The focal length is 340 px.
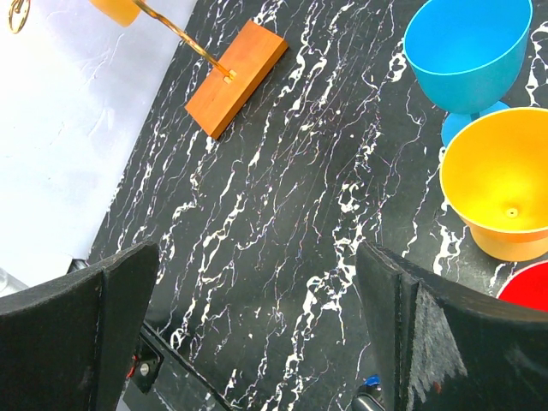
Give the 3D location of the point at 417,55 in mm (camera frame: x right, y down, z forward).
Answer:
(122, -131, 285)

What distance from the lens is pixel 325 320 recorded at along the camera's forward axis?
0.423 meters

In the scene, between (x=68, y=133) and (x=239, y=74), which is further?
(x=68, y=133)

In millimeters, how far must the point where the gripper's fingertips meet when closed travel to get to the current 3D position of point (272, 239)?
353

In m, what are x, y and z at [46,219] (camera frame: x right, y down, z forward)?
(-0.503, 0.024, 0.736)

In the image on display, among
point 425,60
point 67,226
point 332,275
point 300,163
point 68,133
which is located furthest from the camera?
point 67,226

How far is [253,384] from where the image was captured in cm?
45.7

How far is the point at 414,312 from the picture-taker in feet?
0.301

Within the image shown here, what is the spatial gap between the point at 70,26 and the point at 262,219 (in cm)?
55.8

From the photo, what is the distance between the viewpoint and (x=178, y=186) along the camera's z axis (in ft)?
2.175

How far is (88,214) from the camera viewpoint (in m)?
0.795

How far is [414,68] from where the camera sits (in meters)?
0.264

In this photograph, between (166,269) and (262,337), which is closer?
(262,337)

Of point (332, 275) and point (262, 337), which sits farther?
point (262, 337)

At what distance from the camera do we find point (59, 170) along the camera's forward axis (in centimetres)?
72.4

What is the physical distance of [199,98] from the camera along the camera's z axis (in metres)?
0.664

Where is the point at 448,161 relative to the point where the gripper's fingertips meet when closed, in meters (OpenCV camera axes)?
(0.131, -0.050, 0.088)

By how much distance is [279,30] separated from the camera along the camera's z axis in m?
0.616

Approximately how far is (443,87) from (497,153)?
66 millimetres

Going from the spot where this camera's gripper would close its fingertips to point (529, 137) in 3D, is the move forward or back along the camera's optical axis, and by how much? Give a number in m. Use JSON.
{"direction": "forward", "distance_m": 0.087}

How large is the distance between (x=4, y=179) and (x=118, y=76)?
0.315 metres

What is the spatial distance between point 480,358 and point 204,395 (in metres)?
0.522

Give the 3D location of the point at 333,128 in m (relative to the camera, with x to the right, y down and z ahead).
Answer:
(0.086, -0.117, 0.492)

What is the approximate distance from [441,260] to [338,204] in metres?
0.145

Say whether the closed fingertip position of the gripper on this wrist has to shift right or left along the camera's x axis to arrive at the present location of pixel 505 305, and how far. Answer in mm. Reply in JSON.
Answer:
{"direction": "right", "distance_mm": 62}

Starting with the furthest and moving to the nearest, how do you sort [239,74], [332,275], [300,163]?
[239,74]
[300,163]
[332,275]

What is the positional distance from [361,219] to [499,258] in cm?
15.4
